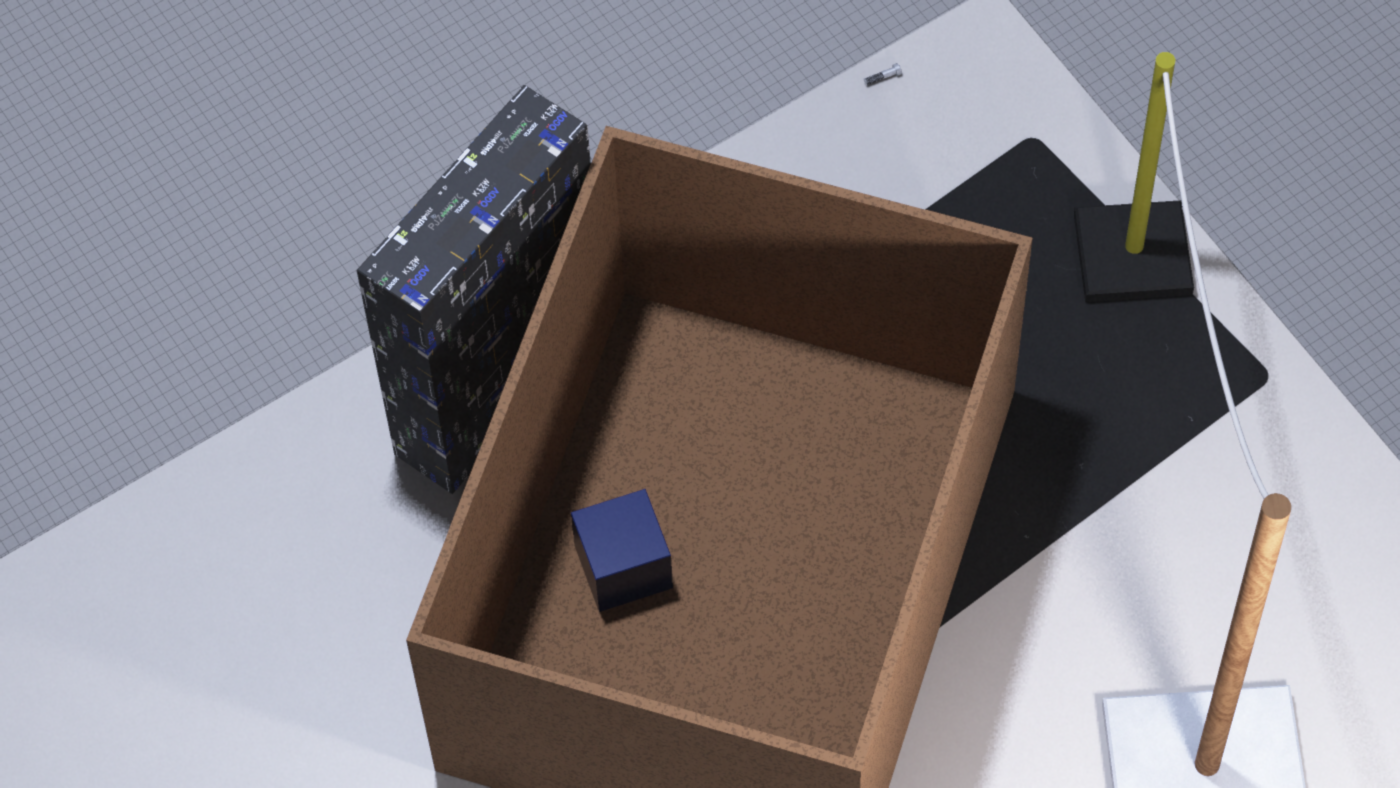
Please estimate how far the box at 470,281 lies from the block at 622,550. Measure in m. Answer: 0.23 m
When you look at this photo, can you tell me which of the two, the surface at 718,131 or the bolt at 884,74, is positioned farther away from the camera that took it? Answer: the surface at 718,131
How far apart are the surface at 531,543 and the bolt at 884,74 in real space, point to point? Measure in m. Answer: 0.46 m
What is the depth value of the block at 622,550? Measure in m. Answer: 2.55 m
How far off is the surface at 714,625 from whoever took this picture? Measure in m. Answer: 2.58 m
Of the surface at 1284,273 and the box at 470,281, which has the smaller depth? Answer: the box at 470,281
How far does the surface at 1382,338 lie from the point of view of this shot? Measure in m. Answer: 3.58 m
